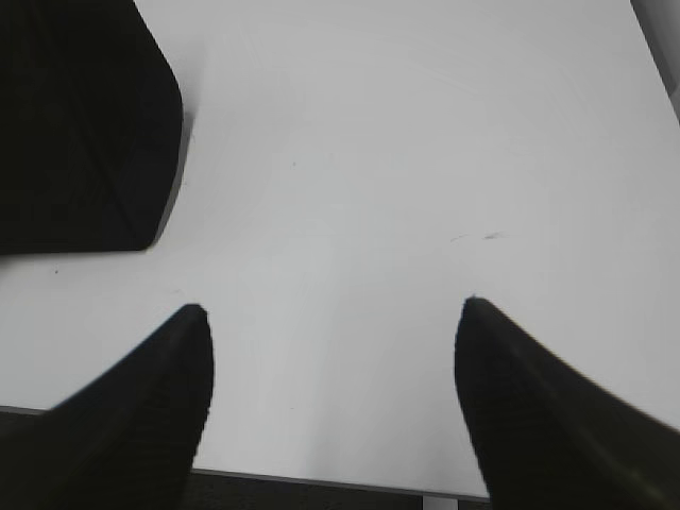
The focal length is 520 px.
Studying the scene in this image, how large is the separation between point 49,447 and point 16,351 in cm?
34.4

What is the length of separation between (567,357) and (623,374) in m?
0.04

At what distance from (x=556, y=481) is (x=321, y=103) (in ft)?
1.49

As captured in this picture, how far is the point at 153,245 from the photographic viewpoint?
15.86 inches

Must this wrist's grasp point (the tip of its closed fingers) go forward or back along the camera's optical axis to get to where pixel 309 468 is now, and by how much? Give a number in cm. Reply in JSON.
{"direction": "forward", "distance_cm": 19.7}

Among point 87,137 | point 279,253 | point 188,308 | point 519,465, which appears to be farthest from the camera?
point 279,253

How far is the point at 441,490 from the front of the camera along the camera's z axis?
1.025ft

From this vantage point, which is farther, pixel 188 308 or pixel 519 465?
pixel 188 308

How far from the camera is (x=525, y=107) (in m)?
0.50

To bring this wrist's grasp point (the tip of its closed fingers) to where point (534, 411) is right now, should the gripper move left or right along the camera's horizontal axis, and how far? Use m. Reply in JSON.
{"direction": "right", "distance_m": 0.031}

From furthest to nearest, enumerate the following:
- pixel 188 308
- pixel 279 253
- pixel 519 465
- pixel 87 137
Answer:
pixel 279 253, pixel 87 137, pixel 188 308, pixel 519 465

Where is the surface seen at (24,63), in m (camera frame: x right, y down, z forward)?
(-0.167, -0.091, 0.277)

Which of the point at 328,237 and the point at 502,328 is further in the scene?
the point at 328,237

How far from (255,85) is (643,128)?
366 millimetres

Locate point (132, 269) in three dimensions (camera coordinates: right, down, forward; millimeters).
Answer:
(-157, 25, 391)

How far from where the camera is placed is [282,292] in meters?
0.38

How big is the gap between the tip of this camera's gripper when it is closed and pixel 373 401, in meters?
0.23

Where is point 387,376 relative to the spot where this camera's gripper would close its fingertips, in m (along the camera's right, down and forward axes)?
(0.031, 0.069, 0.229)

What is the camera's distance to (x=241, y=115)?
1.589 feet

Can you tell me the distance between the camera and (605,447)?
6.7 centimetres

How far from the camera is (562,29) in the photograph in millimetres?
568

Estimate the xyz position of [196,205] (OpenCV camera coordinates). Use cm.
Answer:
(-11.9, -2.4, 42.5)

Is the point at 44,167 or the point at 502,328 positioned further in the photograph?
the point at 44,167

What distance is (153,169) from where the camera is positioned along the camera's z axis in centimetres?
38.9

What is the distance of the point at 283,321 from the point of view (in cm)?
37.0

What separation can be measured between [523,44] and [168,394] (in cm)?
56.1

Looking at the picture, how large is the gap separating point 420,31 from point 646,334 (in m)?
0.37
